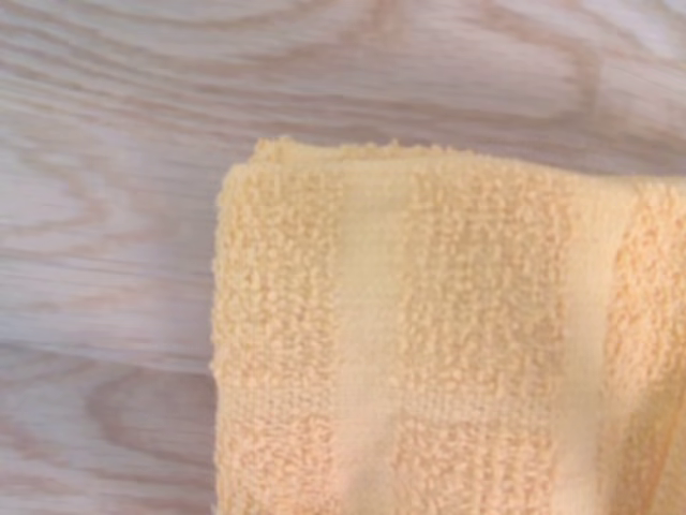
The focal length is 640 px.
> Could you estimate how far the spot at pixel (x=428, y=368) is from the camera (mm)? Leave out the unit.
128
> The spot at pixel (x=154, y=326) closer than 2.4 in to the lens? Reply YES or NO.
NO
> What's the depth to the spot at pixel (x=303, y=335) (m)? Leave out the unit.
0.131
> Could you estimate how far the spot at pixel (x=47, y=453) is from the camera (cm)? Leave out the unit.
14.8
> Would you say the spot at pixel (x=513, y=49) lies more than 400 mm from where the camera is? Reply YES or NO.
NO
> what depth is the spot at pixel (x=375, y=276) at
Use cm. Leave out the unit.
12.8
